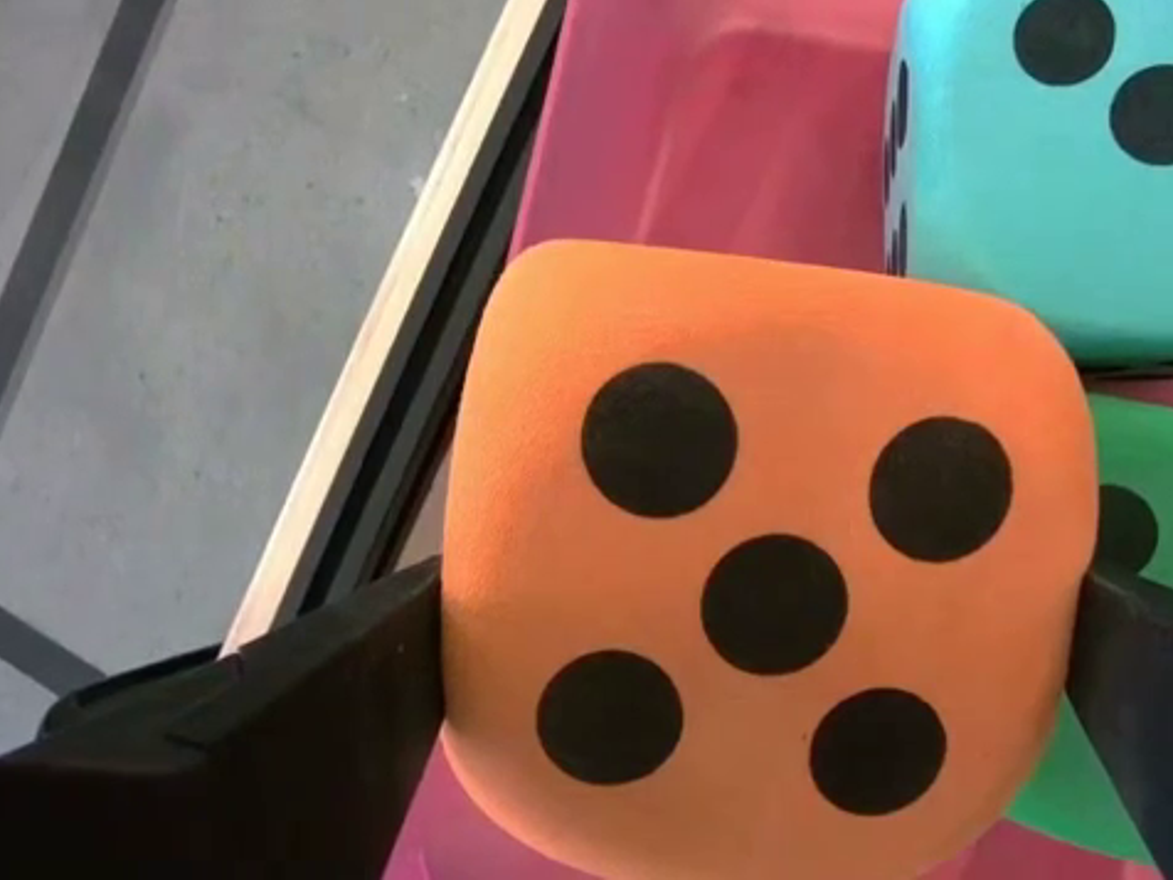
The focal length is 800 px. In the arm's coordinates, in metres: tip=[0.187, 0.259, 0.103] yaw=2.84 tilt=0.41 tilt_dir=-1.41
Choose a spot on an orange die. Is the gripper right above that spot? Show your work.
Orange die: at (760, 570)
Spot straight below the gripper: (760, 582)
Offset right in the picture ≈ 0.002 m
Offset up in the picture ≈ 0.004 m
Picture right, in the arm's axes = (cos(yaw), sin(yaw)) = (cos(2.84), sin(2.84)) = (-0.955, 0.297)
Picture up, in the arm's axes = (-sin(yaw), cos(yaw)) = (-0.297, -0.955)
Move = offset right * picture right + offset up * picture up = 0.002 * (-0.955, 0.297) + 0.004 * (-0.297, -0.955) = (-0.003, -0.003) m
Goal = tip + move = (0.187, 0.259) + (-0.003, -0.003) = (0.184, 0.256) m
Distance to move = sqrt((-0.003)^2 + (-0.003)^2) = 0.004 m
Lined up (within 0.02 m)? 0.004 < 0.02, so yes
